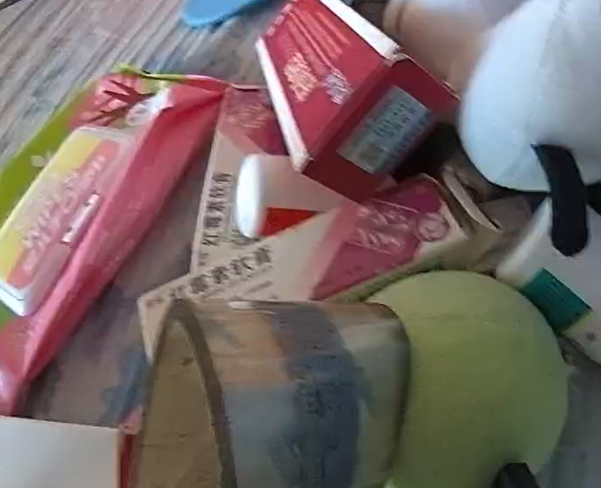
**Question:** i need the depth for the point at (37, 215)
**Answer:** 229 mm.

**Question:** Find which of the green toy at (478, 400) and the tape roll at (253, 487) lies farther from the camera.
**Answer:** The green toy is farther.

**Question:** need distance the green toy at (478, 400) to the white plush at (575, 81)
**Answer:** roughly 79 mm

